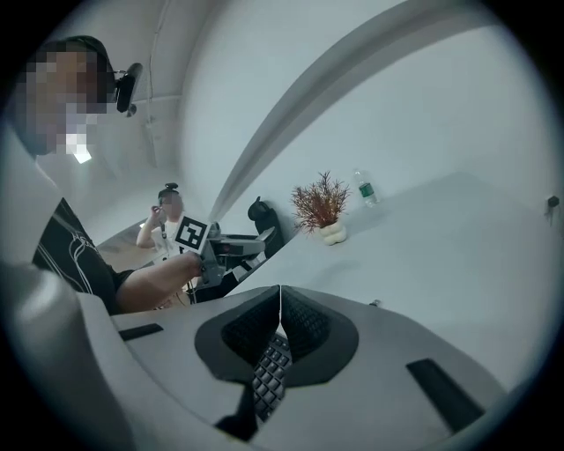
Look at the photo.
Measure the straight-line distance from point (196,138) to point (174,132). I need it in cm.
About 109 cm

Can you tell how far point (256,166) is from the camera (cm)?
About 111 cm

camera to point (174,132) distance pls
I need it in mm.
About 1691 mm

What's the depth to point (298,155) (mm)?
About 820 mm

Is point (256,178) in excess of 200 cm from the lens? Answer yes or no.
No

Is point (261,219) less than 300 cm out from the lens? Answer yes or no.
Yes

